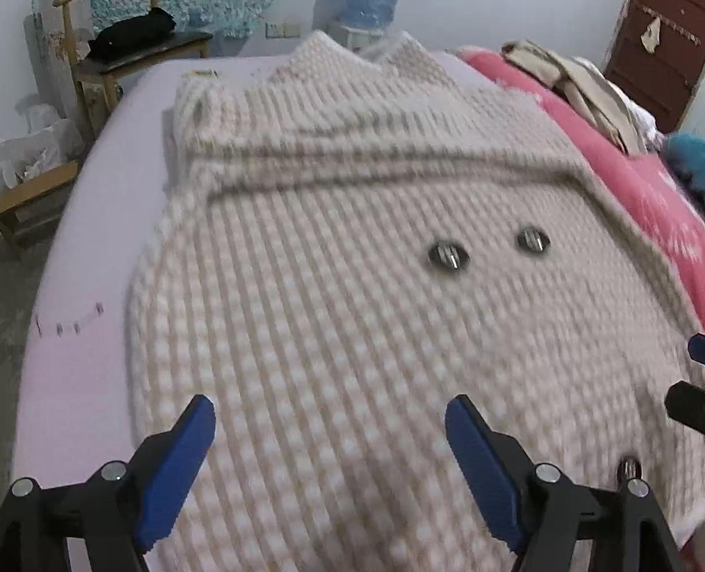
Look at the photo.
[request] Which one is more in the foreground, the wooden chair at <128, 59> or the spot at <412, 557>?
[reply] spot at <412, 557>
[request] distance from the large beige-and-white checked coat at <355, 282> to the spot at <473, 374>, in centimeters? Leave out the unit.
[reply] 7.6
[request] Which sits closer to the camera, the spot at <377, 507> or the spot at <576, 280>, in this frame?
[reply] spot at <377, 507>
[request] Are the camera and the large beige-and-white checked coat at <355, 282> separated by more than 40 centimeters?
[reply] No
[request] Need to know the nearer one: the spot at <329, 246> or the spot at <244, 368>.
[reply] spot at <244, 368>
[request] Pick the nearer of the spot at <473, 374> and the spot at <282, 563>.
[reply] spot at <282, 563>
